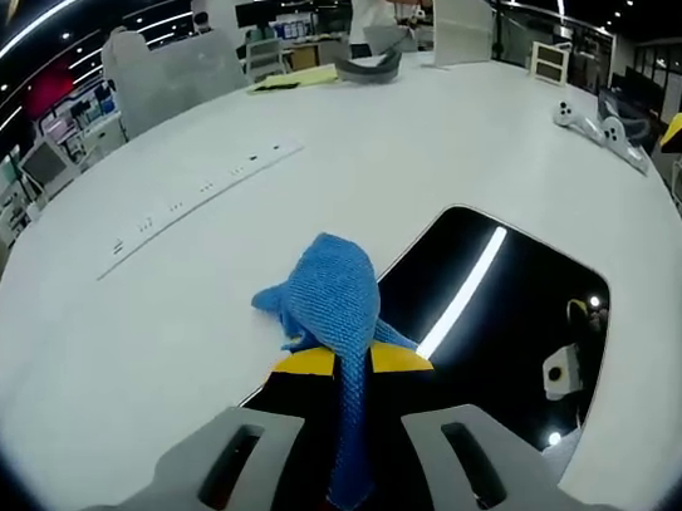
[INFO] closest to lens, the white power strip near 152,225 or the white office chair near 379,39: the white power strip
